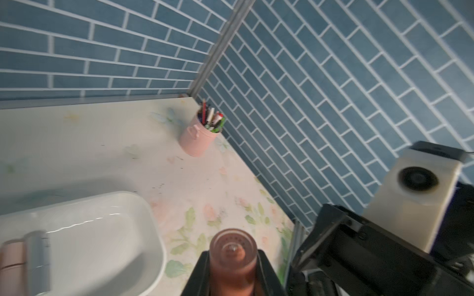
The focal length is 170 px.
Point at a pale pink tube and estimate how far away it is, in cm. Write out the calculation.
Position in the image: (232, 249)
Edge pixels: (209, 262), (256, 262)
Span in pixels = 256 - 209 = 47 px
Actual span ≈ 2.1 cm
Distance from the camera = focal length × actual span / span in pixels = 170 × 2.1 / 47 = 7.6 cm
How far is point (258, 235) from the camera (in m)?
0.548
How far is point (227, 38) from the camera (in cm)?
63.9
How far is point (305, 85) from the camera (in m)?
0.575
